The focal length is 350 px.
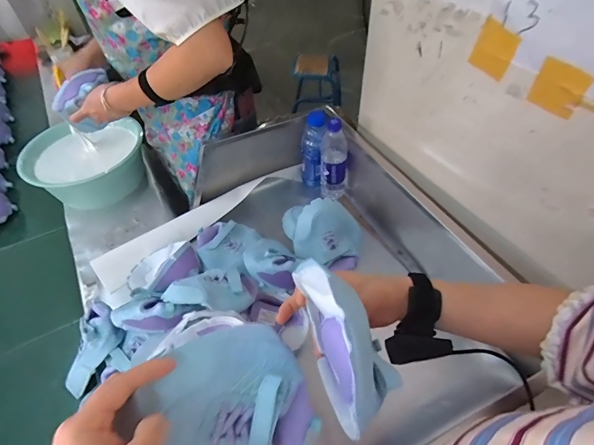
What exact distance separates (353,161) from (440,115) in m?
0.279

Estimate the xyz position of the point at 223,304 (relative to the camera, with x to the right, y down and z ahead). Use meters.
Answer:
(-0.121, 0.137, 0.585)

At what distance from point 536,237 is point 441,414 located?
31.9 cm

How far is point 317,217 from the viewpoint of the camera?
76.5 cm

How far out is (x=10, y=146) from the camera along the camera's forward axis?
1193 mm

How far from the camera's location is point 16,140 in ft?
4.017

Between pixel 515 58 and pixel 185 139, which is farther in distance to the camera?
pixel 185 139

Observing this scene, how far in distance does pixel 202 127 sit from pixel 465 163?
567mm

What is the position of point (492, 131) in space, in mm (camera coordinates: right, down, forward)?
(300, -140, 541)

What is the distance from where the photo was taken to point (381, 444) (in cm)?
53.8

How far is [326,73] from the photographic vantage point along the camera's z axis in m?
2.055

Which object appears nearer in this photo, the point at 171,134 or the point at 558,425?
the point at 558,425

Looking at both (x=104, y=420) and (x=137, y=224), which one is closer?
(x=104, y=420)

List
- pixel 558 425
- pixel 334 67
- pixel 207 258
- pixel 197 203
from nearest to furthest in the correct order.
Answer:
pixel 558 425 → pixel 207 258 → pixel 197 203 → pixel 334 67

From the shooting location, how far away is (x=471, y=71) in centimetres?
52.4

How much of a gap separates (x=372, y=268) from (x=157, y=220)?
1.812 ft

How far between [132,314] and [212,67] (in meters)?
0.447

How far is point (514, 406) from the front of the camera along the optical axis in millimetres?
419

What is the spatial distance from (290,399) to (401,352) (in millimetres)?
152

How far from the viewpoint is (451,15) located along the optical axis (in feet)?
1.717

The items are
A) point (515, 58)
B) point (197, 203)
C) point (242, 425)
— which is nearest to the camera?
point (242, 425)

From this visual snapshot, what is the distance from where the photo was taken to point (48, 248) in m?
0.877

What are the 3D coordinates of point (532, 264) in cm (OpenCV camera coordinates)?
(37.1, 6.6, 55.5)
